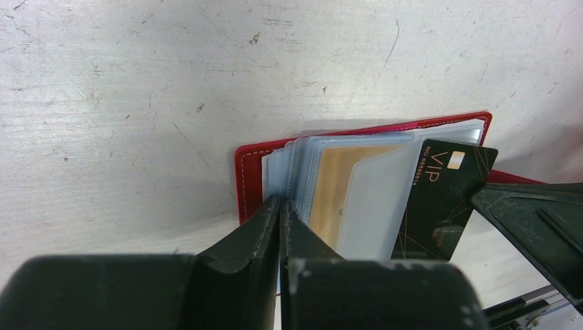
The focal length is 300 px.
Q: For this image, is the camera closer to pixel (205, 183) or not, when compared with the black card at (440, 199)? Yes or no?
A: Yes.
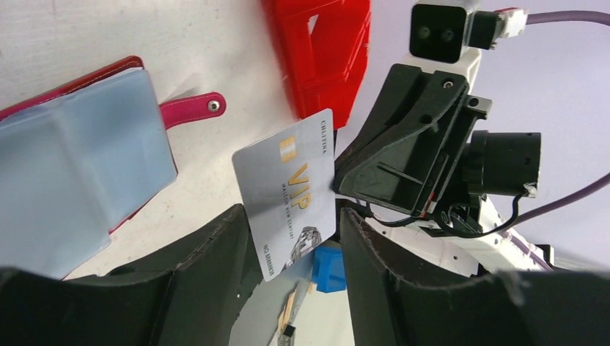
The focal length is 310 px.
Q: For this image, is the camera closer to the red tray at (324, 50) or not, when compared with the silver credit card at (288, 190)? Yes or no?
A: No.
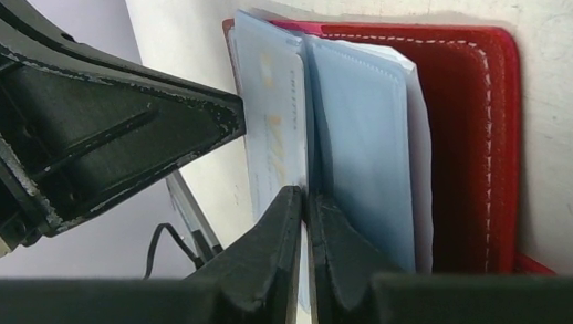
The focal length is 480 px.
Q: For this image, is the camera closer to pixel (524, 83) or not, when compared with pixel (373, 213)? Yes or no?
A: Yes.
